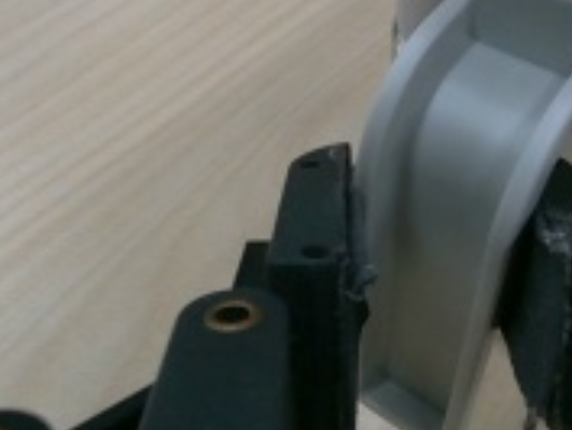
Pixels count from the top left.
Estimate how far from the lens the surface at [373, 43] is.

Approx. 223mm.

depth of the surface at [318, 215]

Approx. 85mm.

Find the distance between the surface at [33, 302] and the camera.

Approx. 174mm.

